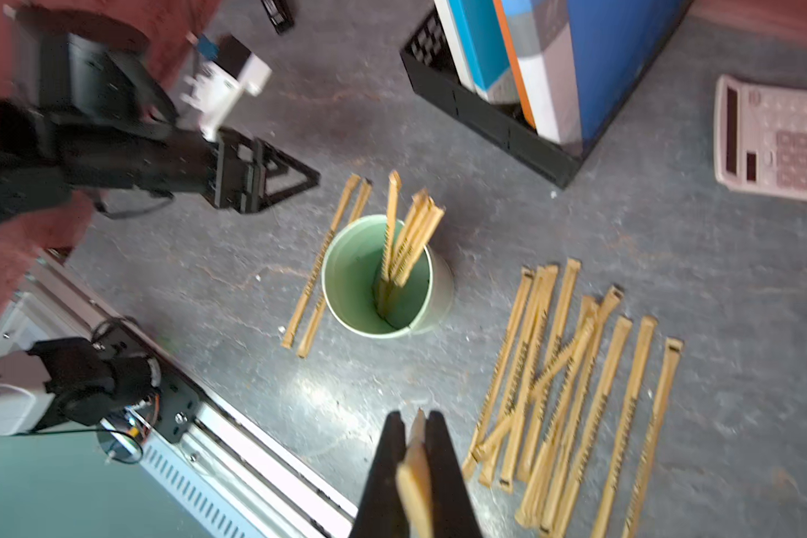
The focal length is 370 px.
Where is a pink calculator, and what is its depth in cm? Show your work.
Location: (780, 128)
Endpoints: (775, 195), (790, 89)
Size in the image = sqrt((790 - 775)**2 + (195 - 89)**2) = 107 px
True size ~ 12.1 cm
Depth = focal length * true size / size in the image = 370 * 12.1 / 107 = 41.8 cm
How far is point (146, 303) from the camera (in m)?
0.566
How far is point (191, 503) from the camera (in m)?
0.482
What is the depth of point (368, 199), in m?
0.528
